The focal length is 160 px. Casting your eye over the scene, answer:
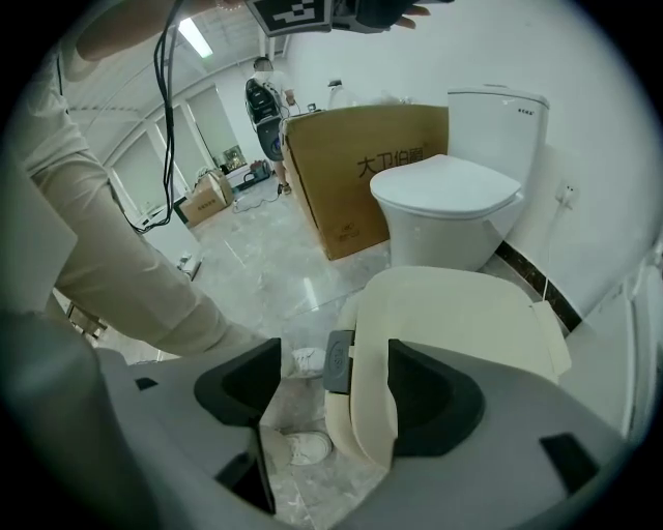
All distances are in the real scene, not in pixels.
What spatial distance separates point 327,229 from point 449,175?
1.604 ft

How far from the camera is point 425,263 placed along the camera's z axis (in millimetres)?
410

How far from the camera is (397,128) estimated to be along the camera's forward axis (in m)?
0.464

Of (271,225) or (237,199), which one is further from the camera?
(237,199)

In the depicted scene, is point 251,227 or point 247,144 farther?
point 247,144

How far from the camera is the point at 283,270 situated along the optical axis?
0.852m

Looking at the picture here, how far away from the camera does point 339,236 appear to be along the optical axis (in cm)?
71.6

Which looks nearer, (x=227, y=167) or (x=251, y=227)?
(x=251, y=227)

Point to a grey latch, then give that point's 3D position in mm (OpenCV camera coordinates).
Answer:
[339, 362], at (7, 92, 131)

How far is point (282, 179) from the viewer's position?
180.0 cm

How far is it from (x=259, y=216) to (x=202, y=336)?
60.61 inches

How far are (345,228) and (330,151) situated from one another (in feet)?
1.064

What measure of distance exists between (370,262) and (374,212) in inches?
9.33

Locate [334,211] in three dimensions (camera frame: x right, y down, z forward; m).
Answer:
(0.010, -0.215, 0.628)

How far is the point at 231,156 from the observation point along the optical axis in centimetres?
280.5

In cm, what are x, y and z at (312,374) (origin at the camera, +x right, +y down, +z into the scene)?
(-5.8, 33.1, 40.9)

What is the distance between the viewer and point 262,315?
0.672 metres

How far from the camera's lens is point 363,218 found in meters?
0.690
